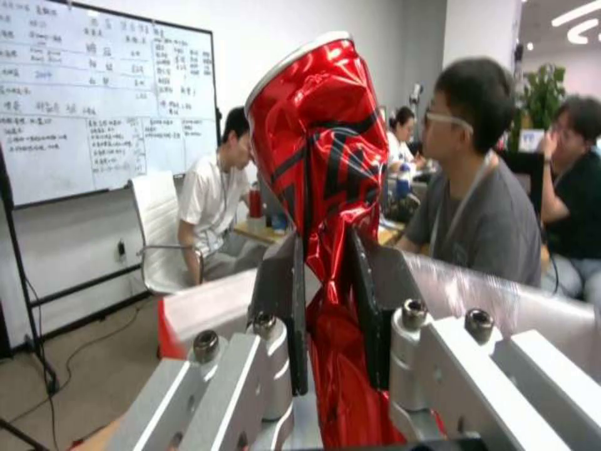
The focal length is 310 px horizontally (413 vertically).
### closer to camera: the surface at (333, 89) or the surface at (511, 210)?
surface at (333, 89)

### How far away does the crushed red can at (322, 144) sit from the point where this was shot? Report lengths in inches. Digits only.
4.8

### Range to the surface at (85, 382)? Report lengths in inches. Digits only.
70.8

### Checking: how far is the surface at (143, 369) from my camera right now? Report lengths in inches. Digits only.
74.9

### Depth reading at the surface at (104, 308)? Report lengths in inches. Digits only.
93.0

### If I'm looking through this camera, how far away is the surface at (334, 286)? Report lengths in inches. Digits only.
4.9

### distance camera the surface at (270, 124)
Report lengths in inches. Digits only.
5.0

